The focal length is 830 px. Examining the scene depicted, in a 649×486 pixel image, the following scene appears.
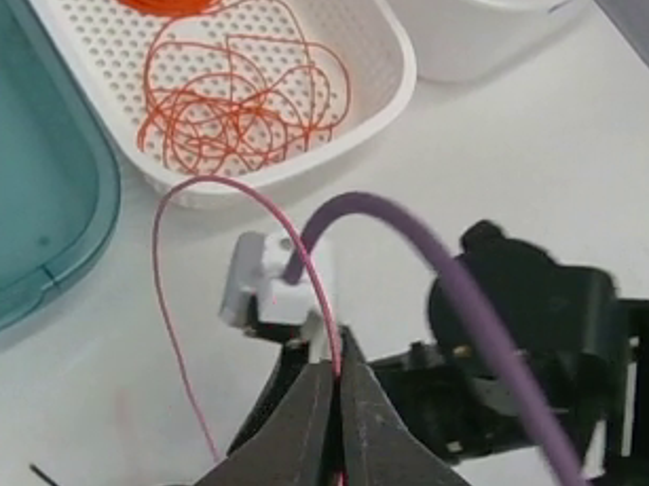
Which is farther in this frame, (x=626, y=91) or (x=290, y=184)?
(x=626, y=91)

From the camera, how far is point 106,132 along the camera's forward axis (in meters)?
0.58

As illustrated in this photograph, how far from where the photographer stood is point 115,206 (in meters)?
0.56

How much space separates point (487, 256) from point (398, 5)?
0.38 meters

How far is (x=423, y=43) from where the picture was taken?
0.68 m

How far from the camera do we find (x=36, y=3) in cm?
59.9

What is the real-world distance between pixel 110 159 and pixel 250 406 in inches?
7.85

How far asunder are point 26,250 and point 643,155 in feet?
1.77

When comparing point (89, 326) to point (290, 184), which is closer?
point (89, 326)

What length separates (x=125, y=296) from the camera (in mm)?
613

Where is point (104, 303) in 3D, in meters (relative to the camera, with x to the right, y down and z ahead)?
(-0.160, 0.044, 0.609)

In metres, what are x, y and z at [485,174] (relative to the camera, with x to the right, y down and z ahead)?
(0.139, -0.059, 0.716)

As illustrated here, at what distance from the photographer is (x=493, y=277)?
0.32m

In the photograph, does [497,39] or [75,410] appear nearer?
[75,410]

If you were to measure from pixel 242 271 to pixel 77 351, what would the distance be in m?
0.29

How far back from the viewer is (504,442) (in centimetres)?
37.1

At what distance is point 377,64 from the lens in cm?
67.3
